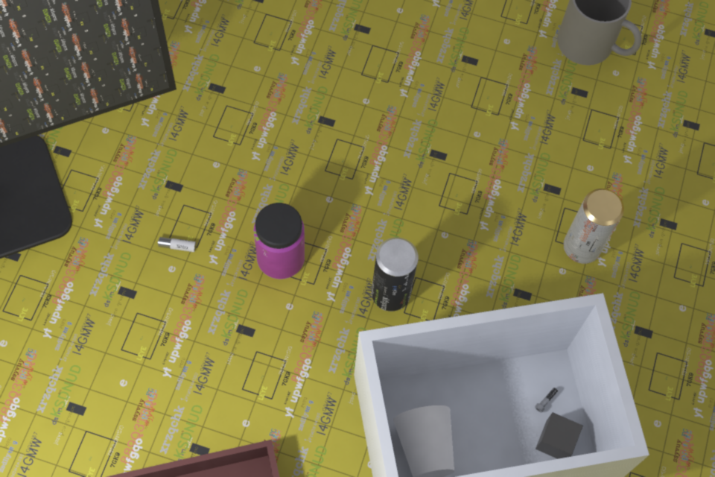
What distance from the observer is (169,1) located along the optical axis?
5.675 ft

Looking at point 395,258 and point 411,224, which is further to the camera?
point 411,224

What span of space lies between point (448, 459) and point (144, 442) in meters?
0.39

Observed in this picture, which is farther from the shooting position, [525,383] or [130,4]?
[525,383]

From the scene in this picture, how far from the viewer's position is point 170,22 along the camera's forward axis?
1714 millimetres

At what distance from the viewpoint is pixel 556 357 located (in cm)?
151.7

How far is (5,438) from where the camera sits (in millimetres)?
1449

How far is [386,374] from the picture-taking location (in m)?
1.48

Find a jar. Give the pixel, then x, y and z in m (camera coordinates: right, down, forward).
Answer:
(279, 241), at (-0.099, 0.003, 1.449)

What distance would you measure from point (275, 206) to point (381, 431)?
0.34 meters

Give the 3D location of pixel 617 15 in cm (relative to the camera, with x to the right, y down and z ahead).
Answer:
(38.5, -33.0, 168.6)

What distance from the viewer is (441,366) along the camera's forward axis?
1489 millimetres

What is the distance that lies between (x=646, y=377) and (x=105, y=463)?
2.342ft

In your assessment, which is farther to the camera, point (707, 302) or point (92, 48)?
point (707, 302)

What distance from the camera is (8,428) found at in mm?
1454

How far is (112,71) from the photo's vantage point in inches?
55.62

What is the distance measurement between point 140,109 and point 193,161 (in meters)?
0.12

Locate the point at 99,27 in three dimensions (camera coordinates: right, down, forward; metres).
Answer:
(-0.300, -0.246, 1.325)

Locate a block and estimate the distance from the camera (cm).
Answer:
[558, 437], 143.1 cm
